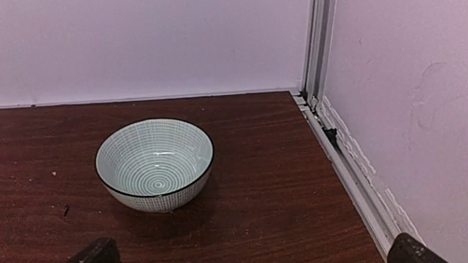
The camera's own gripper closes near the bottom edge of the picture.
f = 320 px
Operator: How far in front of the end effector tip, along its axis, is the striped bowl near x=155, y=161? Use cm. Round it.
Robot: 19 centimeters
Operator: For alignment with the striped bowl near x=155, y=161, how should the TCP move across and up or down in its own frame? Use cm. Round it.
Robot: 10 centimeters left; 11 centimeters down
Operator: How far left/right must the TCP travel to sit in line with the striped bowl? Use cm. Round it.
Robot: 10 centimeters left
